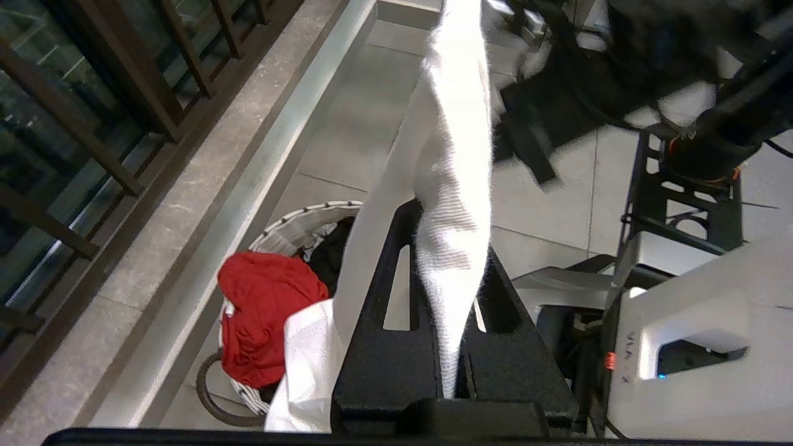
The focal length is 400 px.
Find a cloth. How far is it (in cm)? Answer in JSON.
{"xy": [271, 285], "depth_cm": 62.4}
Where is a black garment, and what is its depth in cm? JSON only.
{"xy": [326, 256], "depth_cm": 68.5}
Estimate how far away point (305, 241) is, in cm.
75.6
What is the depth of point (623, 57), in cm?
27.4
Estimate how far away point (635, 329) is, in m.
0.475
